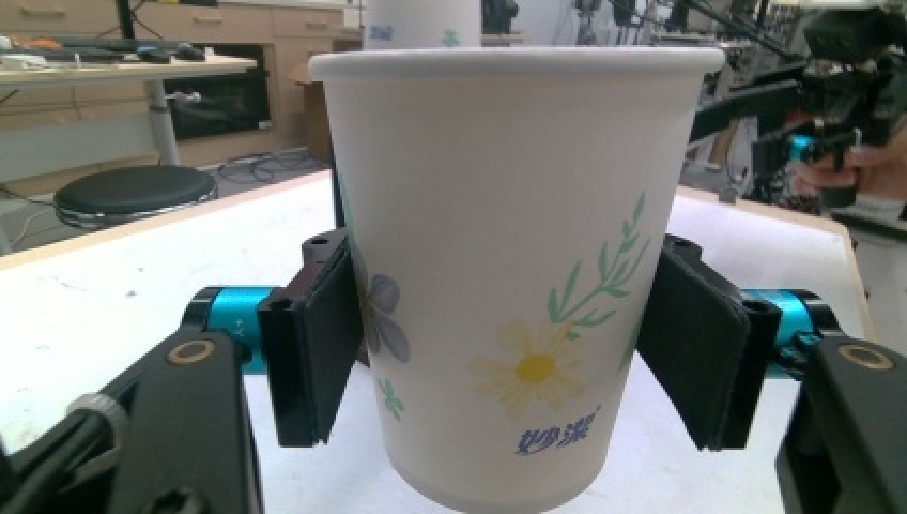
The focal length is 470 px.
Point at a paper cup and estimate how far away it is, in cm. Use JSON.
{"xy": [407, 24], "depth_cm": 19.8}
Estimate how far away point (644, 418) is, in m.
0.239
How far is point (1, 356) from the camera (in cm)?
24.6
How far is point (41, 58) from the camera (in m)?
1.089
